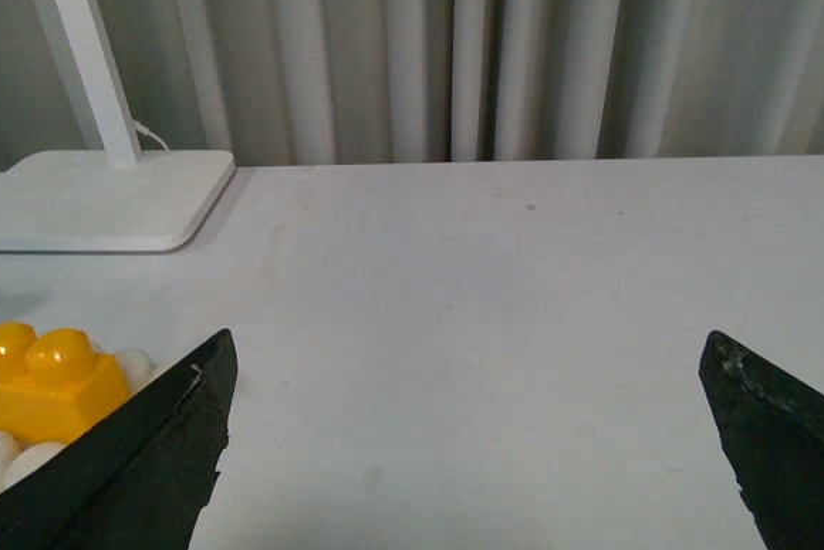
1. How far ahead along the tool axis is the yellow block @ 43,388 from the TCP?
0.098 meters
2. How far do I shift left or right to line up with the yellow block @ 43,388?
0.169 meters to the left
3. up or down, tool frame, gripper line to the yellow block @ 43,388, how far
0.118 meters down
